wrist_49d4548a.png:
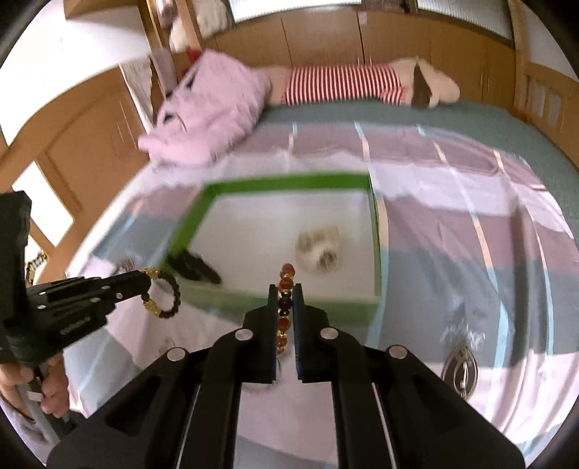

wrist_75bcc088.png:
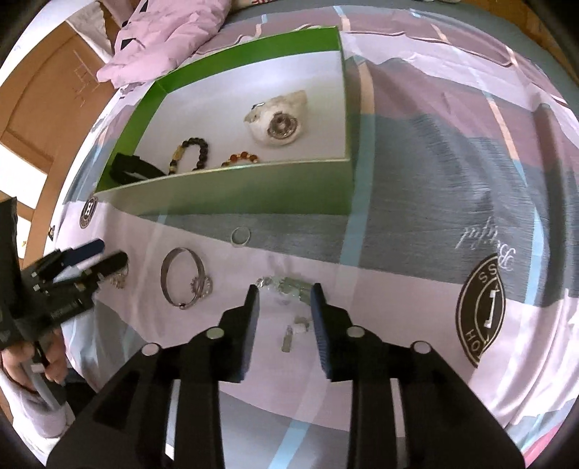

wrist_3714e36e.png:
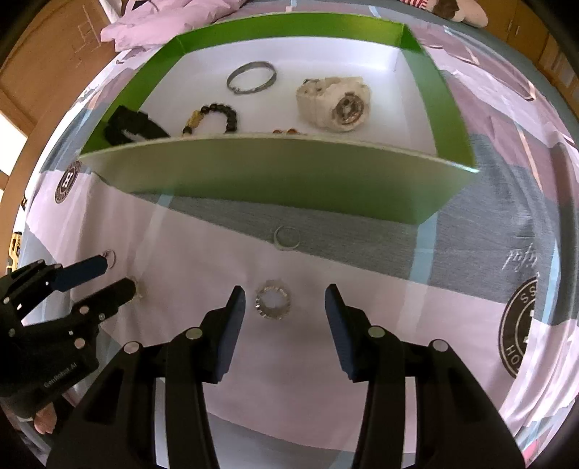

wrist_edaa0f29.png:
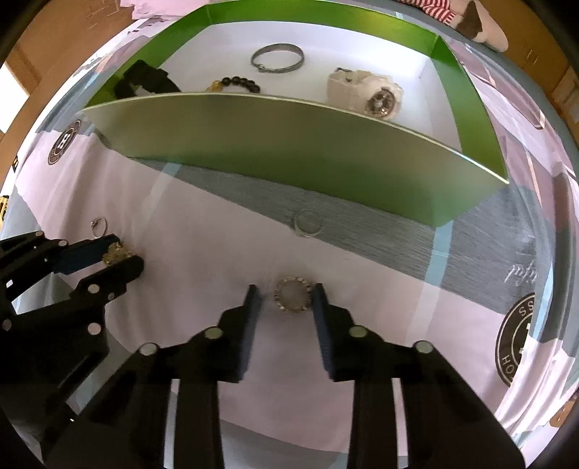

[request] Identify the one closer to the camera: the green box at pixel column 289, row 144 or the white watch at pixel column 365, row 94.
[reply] green box
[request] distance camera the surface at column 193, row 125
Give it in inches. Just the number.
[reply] 4.0
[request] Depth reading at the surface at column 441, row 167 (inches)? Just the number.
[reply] 3.1
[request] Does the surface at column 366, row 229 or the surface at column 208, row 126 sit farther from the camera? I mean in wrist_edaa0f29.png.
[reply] surface at column 366, row 229
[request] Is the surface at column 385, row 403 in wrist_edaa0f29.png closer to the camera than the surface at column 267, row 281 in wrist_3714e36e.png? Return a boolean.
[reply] true
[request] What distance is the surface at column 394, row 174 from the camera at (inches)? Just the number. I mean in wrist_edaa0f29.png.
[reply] 3.9
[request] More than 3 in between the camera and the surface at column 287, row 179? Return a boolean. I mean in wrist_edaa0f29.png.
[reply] true
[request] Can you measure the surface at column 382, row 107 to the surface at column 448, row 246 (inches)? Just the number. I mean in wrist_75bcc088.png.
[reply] 6.1
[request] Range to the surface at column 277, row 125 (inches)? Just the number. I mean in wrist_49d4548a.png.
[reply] 27.5
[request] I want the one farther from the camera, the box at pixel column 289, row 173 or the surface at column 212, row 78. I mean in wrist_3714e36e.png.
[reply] surface at column 212, row 78
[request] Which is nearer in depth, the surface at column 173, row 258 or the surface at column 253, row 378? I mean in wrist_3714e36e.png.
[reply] surface at column 253, row 378
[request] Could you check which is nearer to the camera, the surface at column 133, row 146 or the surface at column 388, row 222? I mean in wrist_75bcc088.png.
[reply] surface at column 388, row 222
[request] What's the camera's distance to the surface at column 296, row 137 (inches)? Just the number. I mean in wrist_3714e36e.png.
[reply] 3.3
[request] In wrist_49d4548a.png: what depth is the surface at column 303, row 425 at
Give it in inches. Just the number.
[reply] 6.7
